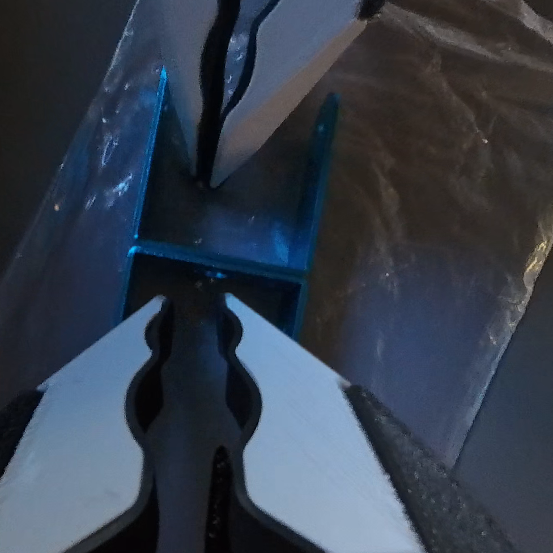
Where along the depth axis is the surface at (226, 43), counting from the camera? 146 millimeters.
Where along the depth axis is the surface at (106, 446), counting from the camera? 73 millimeters.
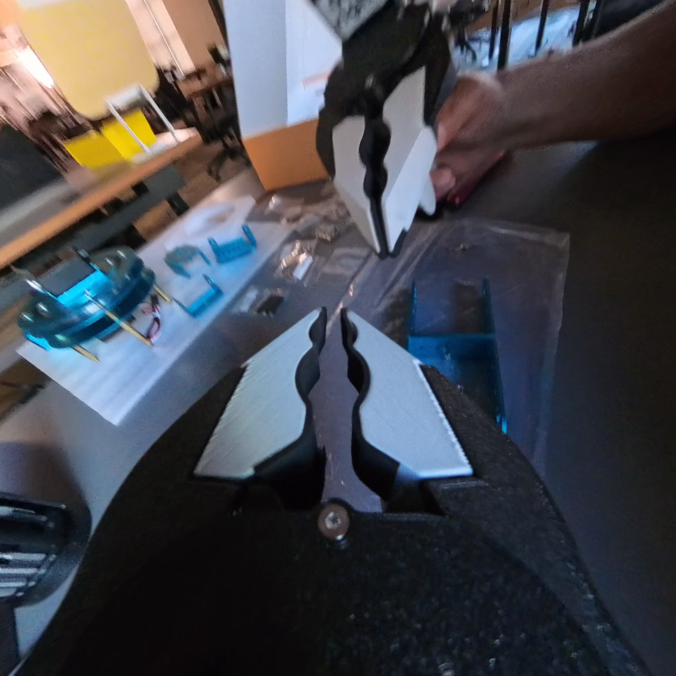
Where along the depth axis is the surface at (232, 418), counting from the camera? 76 millimeters.
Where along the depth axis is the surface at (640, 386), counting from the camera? 164 millimeters.
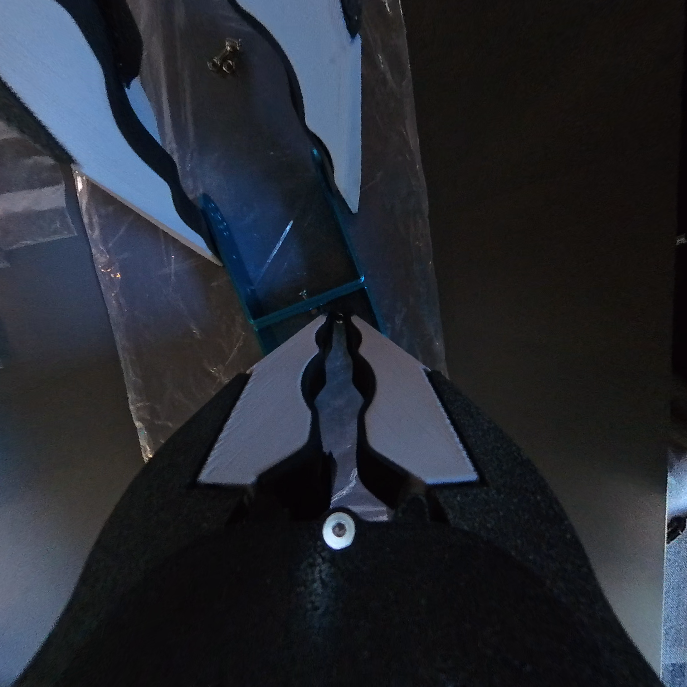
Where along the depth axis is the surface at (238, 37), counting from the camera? 139 millimeters.
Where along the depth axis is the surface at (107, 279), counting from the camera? 151 millimeters.
